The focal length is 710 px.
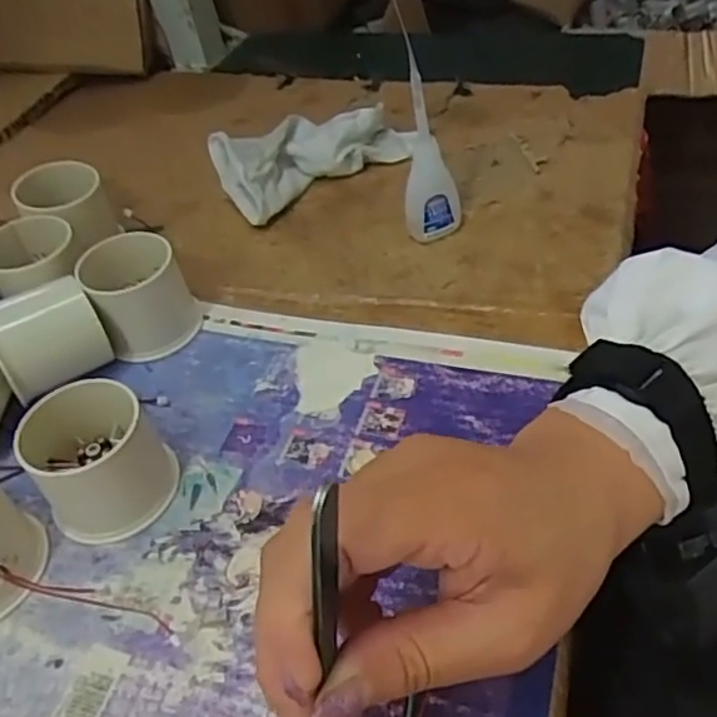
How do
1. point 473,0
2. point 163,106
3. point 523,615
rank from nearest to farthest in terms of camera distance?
point 523,615
point 163,106
point 473,0

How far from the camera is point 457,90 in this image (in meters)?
0.580

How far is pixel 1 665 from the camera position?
29.3cm

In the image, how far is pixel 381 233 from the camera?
1.485 ft

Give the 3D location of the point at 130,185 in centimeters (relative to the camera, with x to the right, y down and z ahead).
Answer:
(-16.7, -12.7, 52.4)

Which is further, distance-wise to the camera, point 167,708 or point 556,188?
point 556,188

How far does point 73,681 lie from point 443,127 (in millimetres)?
434

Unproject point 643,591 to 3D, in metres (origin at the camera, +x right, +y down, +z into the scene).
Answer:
(0.102, 0.083, 0.251)

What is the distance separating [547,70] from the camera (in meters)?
0.598

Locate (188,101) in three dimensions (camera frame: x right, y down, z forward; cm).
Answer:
(-15.0, -22.7, 62.2)

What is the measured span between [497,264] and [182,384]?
193 millimetres

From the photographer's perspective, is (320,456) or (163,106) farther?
(163,106)

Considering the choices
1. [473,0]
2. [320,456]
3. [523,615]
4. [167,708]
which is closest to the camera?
[523,615]

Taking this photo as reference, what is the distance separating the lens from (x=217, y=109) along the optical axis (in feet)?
1.980

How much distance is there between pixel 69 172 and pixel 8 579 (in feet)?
0.855

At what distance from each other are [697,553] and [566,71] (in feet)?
1.587

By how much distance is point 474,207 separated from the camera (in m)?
0.463

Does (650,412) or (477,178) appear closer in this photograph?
(650,412)

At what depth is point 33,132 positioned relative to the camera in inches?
24.14

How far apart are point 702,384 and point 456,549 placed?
0.454 feet

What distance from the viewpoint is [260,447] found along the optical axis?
0.349 m

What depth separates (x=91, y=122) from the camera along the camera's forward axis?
617 mm

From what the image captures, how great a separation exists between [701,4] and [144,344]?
1492 mm
